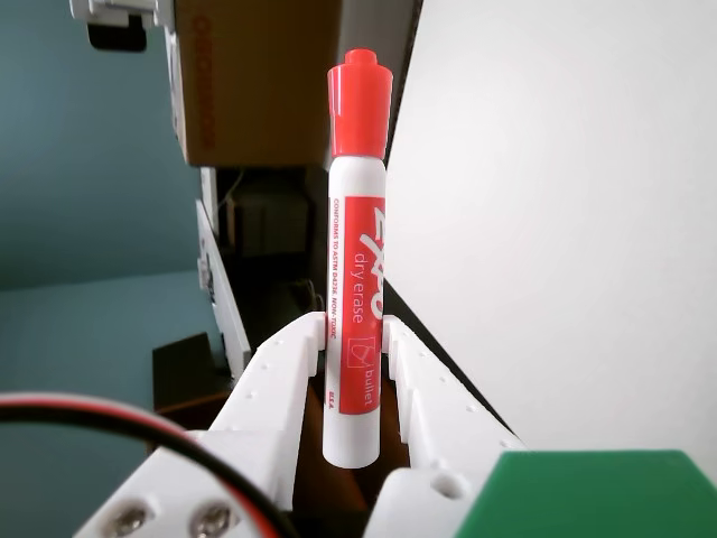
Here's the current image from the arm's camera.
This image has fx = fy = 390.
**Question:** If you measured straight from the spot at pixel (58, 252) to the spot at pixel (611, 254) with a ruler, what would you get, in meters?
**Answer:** 2.550 meters

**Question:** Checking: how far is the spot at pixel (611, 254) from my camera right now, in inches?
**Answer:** 10.0 inches

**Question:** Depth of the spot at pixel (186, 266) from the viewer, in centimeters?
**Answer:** 253.5 centimeters

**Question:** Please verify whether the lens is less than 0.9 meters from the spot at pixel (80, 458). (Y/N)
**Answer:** N

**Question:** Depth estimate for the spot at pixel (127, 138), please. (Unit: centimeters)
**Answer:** 194.4 centimeters

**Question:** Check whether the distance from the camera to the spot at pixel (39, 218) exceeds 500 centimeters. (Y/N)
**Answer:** N

